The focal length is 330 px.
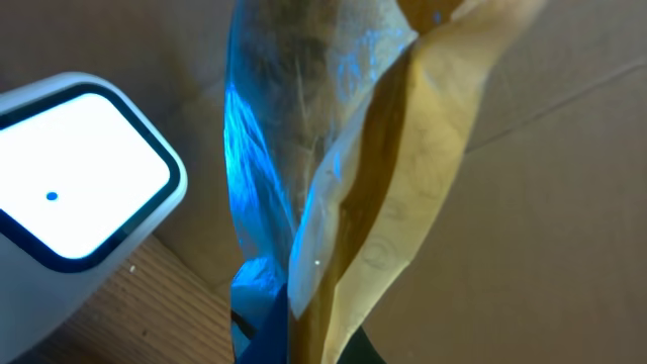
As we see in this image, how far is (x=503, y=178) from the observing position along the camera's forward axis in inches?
10.00

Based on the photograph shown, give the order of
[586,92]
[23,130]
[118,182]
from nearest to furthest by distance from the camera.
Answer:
[23,130] → [118,182] → [586,92]

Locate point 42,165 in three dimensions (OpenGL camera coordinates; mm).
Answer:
(-121, 7, -142)

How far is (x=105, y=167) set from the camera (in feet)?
0.53

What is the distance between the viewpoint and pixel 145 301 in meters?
0.23

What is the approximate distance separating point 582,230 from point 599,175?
2.02 inches

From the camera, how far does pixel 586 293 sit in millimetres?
306

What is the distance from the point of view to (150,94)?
23.1 centimetres

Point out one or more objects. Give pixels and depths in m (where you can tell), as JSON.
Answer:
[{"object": "white scanner", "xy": [82, 177], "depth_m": 0.153}, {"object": "packet", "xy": [334, 152]}]

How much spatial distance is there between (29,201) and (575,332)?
450 millimetres

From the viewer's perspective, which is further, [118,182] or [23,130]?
[118,182]

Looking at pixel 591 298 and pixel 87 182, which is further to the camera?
pixel 591 298

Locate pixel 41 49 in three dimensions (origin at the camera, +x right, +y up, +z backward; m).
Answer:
(-0.188, 0.089, -0.220)

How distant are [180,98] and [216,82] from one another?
0.03m

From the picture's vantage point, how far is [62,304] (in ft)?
0.43

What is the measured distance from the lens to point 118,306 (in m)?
0.21

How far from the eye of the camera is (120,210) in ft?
0.53

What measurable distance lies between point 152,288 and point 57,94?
0.15m
